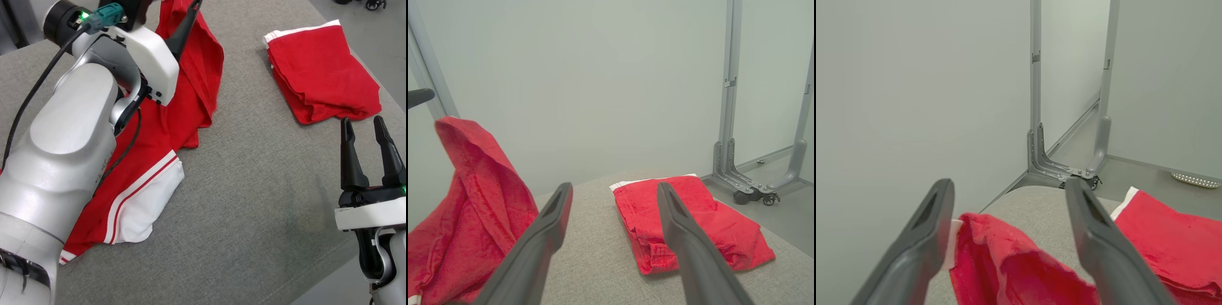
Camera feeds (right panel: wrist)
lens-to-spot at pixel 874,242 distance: 591mm.
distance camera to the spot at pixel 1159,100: 1016mm.
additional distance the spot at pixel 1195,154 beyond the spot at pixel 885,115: 472mm.
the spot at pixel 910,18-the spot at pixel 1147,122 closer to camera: The spot at pixel 910,18.
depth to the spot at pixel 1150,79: 1004mm.
